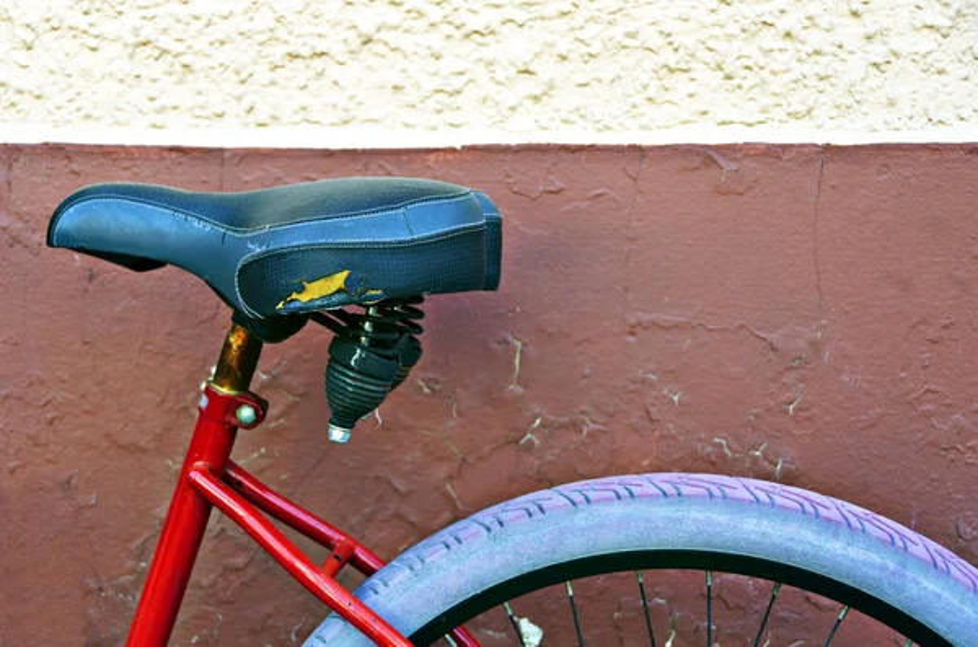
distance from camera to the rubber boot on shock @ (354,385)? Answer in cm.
About 77.6 centimeters.
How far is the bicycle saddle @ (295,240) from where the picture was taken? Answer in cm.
About 73.8 centimeters.
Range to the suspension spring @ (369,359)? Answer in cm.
About 77.6 centimeters.
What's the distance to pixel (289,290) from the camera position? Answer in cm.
About 74.1 centimeters.
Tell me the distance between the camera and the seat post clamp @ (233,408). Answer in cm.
About 82.3 centimeters.
